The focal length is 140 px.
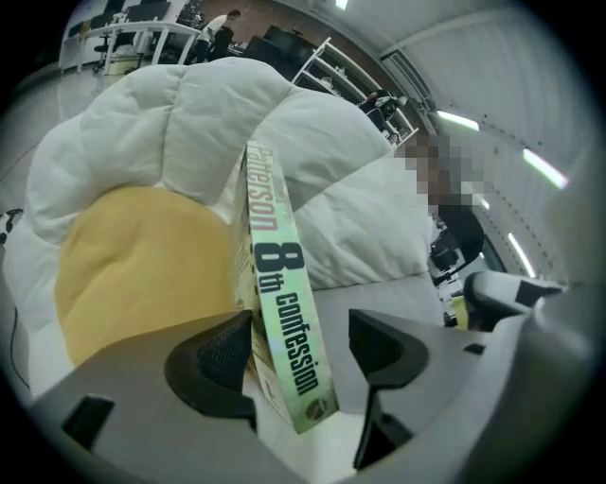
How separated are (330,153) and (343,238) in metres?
0.153

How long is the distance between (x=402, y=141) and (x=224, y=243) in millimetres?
4910

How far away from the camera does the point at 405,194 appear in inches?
8.77

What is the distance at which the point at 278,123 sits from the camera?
0.724 ft

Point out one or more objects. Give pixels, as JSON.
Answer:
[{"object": "book", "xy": [282, 313]}]

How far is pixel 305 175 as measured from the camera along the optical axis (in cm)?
23.7

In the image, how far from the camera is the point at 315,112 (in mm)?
212

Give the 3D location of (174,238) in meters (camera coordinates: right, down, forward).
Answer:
(-0.211, -0.007, 0.189)

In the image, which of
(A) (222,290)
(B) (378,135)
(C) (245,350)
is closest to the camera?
(C) (245,350)

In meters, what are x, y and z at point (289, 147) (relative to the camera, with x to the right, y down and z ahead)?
(-0.024, -0.166, 0.223)

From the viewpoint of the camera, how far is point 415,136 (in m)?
3.033

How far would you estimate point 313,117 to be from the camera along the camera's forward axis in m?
0.213

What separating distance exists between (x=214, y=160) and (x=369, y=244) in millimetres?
326

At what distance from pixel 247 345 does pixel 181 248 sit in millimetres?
204

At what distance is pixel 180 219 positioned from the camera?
8.30 inches

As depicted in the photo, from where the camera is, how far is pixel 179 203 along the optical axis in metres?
0.224

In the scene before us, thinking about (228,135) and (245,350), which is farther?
(228,135)
